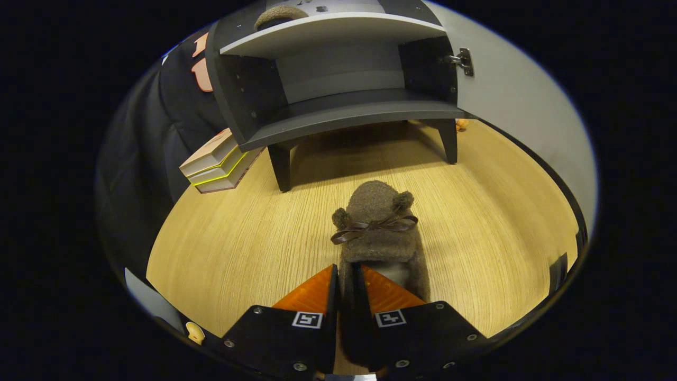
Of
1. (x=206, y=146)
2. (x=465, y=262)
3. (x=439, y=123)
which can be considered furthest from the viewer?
(x=206, y=146)

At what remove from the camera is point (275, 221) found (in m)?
0.24

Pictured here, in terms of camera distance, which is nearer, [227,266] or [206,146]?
[227,266]

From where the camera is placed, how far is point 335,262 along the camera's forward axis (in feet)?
0.59

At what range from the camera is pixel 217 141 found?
1.076 ft

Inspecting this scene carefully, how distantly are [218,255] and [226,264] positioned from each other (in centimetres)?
3.0

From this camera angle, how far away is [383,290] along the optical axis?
93mm

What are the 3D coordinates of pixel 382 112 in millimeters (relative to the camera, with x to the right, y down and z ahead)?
(48, -119, 187)

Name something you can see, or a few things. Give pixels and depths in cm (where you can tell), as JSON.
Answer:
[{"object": "dark shoe cabinet", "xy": [339, 114], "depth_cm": 20.6}, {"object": "fuzzy brown slipper", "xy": [377, 222]}, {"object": "metal hinge", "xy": [461, 61]}]

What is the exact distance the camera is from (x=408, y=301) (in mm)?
76

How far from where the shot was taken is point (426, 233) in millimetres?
187

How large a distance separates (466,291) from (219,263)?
1.071ft

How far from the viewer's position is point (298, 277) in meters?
0.17

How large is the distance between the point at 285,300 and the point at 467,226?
0.714 feet

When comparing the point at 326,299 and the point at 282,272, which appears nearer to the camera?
the point at 326,299

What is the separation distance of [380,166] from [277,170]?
17.4 centimetres

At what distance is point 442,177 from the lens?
252 millimetres

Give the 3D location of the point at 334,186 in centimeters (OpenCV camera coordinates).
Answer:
(-1.4, -2.1, 27.6)
